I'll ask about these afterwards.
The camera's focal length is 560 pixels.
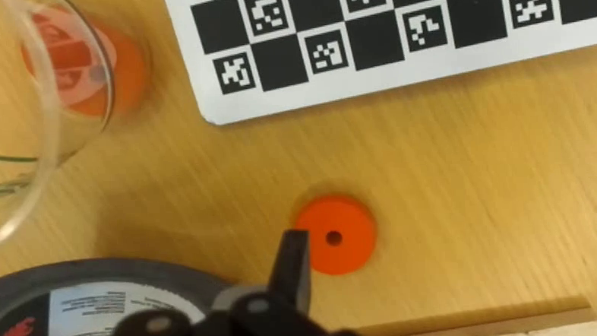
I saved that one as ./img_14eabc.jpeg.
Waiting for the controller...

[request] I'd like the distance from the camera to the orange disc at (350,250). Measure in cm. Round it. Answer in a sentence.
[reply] It's roughly 25 cm from the lens.
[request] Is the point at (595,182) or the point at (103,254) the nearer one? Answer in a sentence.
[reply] The point at (595,182) sits closer.
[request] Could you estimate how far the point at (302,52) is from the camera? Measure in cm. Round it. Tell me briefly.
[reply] About 23 cm from the camera.
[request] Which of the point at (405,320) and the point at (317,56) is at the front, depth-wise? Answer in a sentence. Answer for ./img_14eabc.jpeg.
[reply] The nearer one is the point at (317,56).
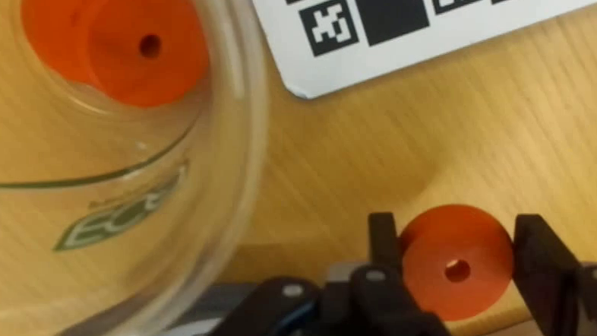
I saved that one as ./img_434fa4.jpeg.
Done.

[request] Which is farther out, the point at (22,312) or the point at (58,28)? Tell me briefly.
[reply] Farther: the point at (22,312)
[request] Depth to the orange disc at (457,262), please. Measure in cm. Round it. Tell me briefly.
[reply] Approximately 17 cm.
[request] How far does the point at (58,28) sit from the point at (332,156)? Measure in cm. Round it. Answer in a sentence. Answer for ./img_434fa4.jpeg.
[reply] They're about 9 cm apart.
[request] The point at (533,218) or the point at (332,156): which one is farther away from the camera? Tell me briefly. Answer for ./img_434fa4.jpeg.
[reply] Probably the point at (332,156).
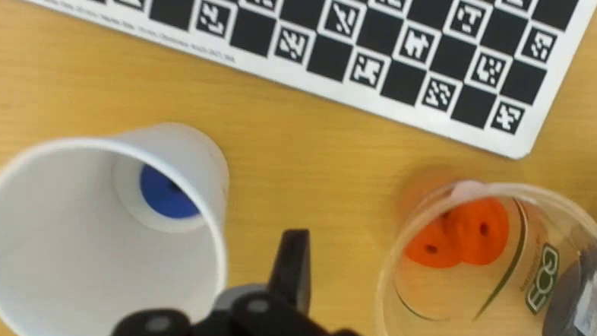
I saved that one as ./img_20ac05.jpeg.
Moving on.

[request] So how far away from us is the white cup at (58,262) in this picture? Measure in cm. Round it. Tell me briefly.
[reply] 25 cm from the camera.
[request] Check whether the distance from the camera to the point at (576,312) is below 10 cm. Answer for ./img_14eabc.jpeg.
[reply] no
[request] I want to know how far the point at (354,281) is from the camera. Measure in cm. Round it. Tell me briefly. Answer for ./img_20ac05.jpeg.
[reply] Close to 33 cm.
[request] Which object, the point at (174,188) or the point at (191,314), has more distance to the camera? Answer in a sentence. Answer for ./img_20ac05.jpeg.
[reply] The farther one is the point at (174,188).
